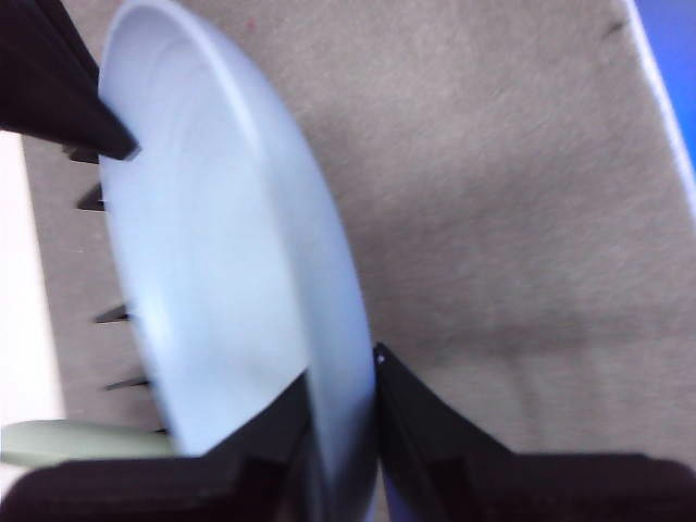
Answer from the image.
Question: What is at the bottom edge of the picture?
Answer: The dark fingers of the gripper are at the bottom edge.

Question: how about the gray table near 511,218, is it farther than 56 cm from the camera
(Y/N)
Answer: N

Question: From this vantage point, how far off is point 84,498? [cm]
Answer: Measured from the camera, point 84,498 is 5.2 cm away.

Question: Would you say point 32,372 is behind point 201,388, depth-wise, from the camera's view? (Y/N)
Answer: Y

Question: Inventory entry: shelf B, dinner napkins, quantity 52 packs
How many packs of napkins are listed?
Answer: The entry lists 52 packs of dinner napkins.

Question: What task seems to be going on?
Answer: A gripper seems to be picking up or placing a piece of dishware.

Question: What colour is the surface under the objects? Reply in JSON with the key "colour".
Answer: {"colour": "gray"}

